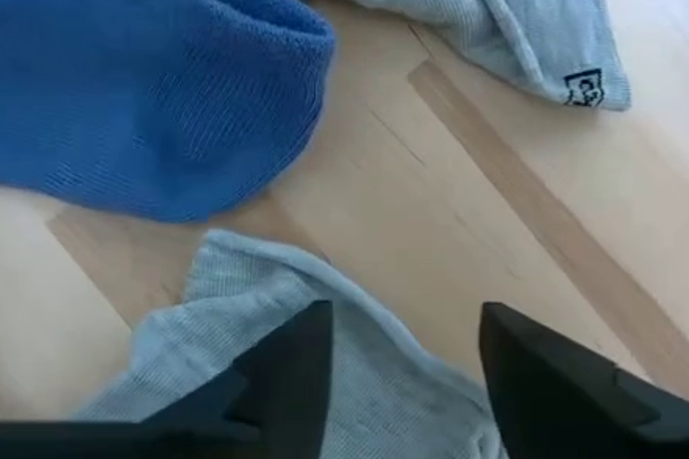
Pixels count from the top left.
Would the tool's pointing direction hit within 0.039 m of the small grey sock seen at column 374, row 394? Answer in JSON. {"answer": true}
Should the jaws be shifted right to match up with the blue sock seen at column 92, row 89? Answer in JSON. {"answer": false}
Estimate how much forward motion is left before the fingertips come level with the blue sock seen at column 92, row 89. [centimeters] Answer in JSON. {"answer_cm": 0.6}
